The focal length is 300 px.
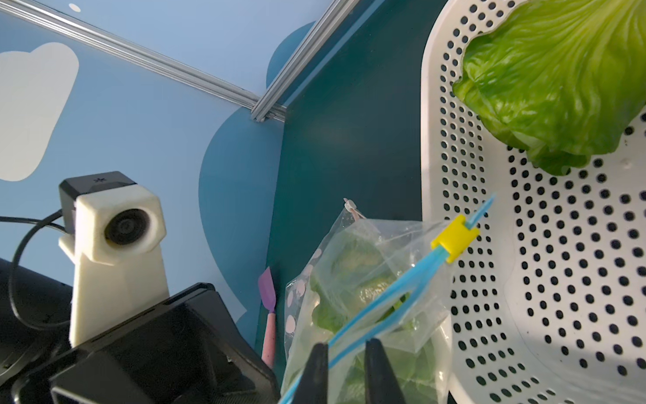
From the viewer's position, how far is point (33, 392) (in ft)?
0.476

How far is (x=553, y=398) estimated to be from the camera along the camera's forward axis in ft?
0.668

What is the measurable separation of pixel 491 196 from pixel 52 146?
84.4 centimetres

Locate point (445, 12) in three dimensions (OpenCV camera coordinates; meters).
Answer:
(0.124, -0.177, 0.286)

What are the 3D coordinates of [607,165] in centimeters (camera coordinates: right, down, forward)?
(22.1, -2.6, 21.8)

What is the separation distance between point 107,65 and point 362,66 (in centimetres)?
62.6

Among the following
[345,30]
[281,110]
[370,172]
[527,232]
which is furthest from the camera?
[281,110]

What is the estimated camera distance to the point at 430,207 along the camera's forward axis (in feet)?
0.832

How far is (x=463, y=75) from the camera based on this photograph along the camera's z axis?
226 millimetres

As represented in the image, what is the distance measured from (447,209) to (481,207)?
0.037 metres

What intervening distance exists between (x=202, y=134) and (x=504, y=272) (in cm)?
78.1

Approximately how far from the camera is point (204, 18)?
660mm

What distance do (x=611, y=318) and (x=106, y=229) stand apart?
32.0 centimetres

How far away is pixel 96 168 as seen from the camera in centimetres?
69.2

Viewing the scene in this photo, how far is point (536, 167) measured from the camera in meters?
0.262

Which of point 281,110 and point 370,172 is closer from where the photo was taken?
point 370,172

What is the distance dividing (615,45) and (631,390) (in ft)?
0.666

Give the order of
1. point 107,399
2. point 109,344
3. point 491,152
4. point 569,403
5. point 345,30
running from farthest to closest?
1. point 345,30
2. point 491,152
3. point 569,403
4. point 109,344
5. point 107,399

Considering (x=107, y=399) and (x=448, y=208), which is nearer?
(x=107, y=399)

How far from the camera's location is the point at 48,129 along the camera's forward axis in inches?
25.93

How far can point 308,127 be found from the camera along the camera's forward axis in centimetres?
73.5

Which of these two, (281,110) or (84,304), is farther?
(281,110)

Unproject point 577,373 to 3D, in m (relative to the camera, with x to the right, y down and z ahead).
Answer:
(0.187, 0.117, 0.211)
